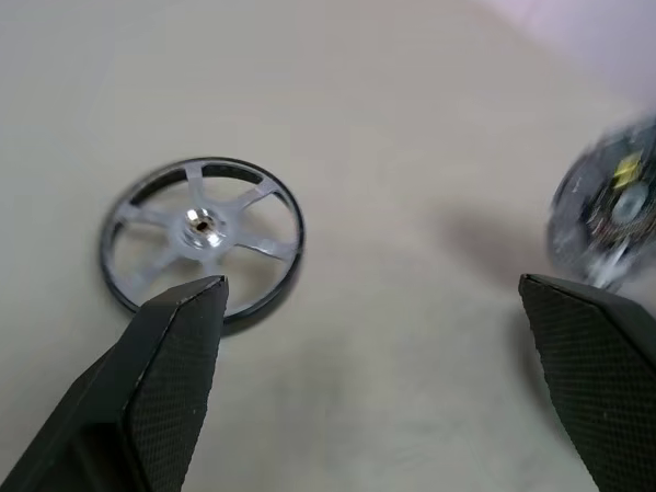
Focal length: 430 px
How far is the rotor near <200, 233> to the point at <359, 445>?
My estimate is 10.6 centimetres.
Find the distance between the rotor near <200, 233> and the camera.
The rotor near <200, 233> sits about 17.7 centimetres away.
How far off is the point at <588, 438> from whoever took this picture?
That's 7.5 centimetres.
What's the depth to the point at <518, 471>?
I'd estimate 17.7 centimetres.
